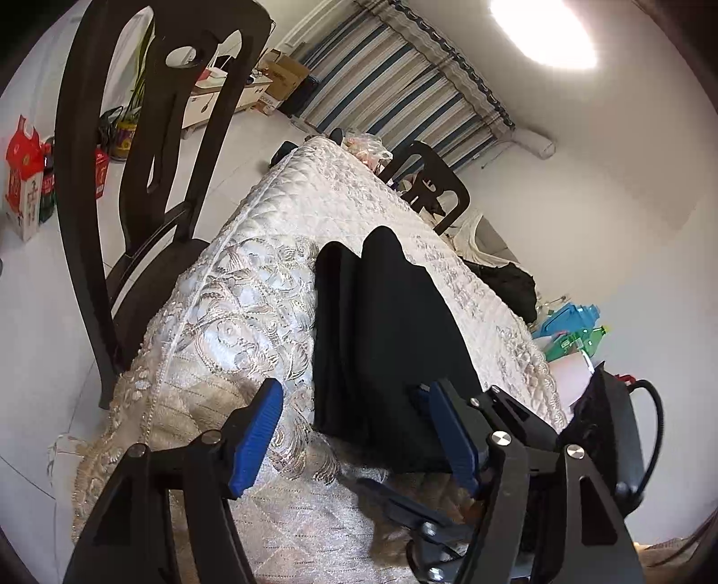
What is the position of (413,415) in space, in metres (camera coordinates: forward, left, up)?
(0.152, -0.035, -0.064)

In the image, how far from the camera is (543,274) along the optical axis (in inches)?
85.02

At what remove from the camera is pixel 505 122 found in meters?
3.064

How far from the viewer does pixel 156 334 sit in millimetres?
121

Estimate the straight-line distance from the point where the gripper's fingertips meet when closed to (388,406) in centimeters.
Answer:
3.3

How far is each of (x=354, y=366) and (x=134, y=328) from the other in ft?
1.404

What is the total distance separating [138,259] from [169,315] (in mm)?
315

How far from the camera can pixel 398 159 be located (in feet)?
2.908

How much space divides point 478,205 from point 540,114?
1782mm

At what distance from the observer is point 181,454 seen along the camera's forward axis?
65 millimetres

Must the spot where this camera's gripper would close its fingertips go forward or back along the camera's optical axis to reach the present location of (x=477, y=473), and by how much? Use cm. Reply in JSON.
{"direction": "back", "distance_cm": 6.5}

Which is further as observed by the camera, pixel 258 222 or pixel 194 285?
pixel 258 222

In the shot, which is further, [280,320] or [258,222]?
[258,222]

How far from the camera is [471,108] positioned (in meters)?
3.043

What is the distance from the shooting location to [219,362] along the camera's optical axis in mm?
125

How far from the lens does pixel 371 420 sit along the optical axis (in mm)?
147

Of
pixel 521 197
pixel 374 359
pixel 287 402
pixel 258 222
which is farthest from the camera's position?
pixel 521 197

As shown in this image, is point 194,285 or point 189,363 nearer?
point 189,363

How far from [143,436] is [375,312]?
16.1cm

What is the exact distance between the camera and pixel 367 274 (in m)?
0.216

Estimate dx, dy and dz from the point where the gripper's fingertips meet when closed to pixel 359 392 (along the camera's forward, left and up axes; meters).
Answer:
(0.025, -0.003, -0.015)

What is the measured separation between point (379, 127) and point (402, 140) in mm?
394

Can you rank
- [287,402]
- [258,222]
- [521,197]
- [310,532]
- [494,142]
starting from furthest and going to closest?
[494,142] → [521,197] → [258,222] → [287,402] → [310,532]

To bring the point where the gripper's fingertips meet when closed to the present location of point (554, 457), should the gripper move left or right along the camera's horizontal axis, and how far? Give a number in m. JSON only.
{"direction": "right", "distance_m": 0.070}

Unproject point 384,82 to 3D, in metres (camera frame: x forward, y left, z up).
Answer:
(2.883, -0.427, 3.144)

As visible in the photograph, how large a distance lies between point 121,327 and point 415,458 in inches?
19.09

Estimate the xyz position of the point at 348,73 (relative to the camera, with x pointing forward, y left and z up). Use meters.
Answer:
(2.772, 0.087, 3.229)
